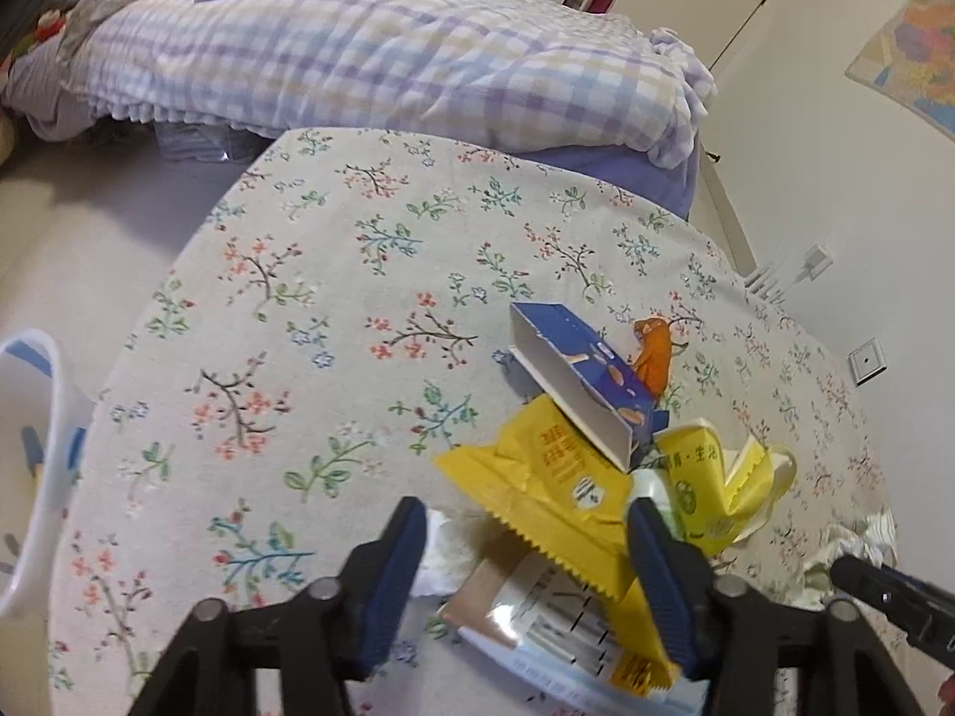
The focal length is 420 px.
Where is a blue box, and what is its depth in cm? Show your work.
Location: (584, 390)
Endpoints: (517, 303), (646, 443)
Size in pixels = √((646 − 517)² + (443 − 303)²) = 190 px
Real size ≈ 9.8 cm
Distance = focal length × real size / size in pixels = 420 × 9.8 / 190 = 21.7 cm
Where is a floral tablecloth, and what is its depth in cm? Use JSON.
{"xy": [306, 356], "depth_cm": 18.7}
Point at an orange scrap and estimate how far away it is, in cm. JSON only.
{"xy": [655, 356], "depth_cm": 25.9}
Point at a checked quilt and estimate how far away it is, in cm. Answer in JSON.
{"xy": [380, 64], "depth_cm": 31.0}
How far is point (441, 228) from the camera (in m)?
0.27
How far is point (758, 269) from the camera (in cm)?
116.1
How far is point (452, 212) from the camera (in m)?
0.28
